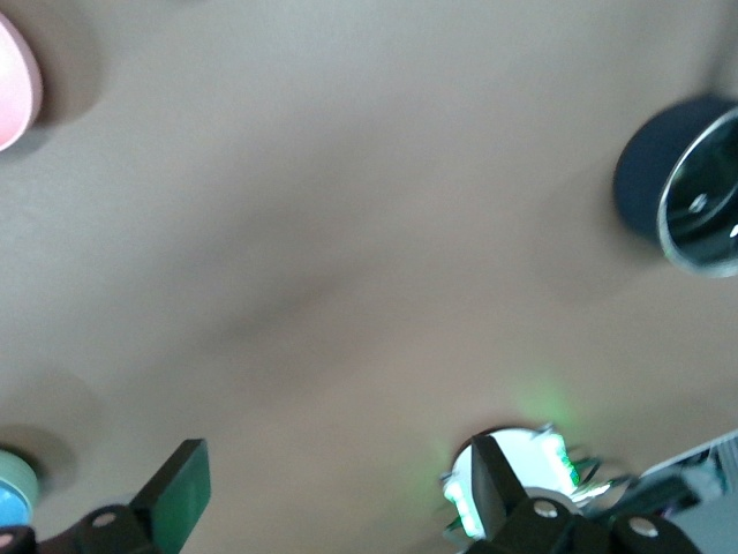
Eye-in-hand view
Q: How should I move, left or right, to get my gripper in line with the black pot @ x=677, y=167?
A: right
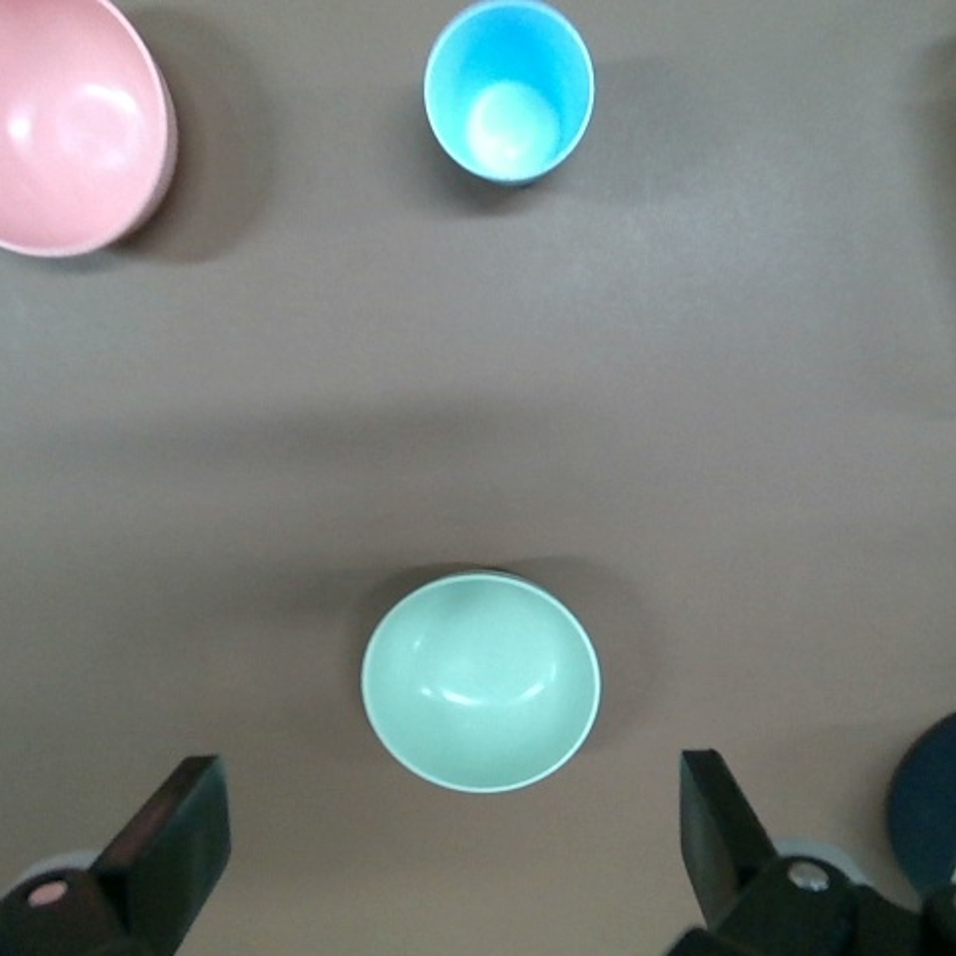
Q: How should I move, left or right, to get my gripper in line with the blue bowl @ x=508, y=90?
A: right
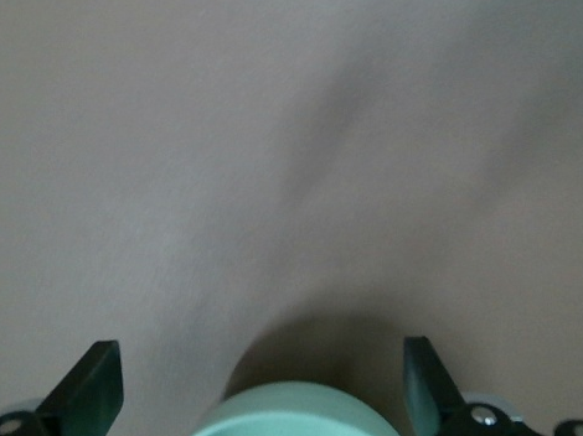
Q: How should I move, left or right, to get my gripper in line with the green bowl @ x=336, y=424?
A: right
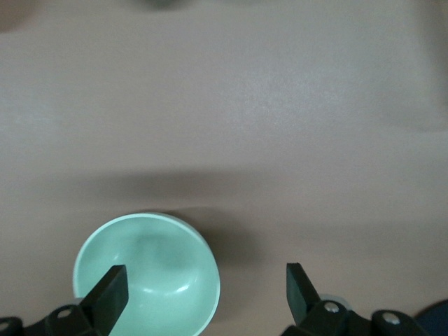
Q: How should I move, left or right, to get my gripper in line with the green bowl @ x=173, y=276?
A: left
